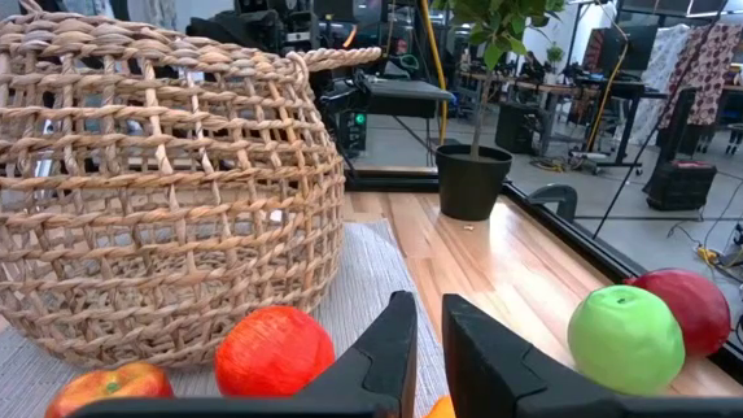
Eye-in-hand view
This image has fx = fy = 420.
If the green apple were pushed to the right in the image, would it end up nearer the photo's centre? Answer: no
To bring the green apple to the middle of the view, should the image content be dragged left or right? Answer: left
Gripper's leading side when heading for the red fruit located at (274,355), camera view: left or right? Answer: left
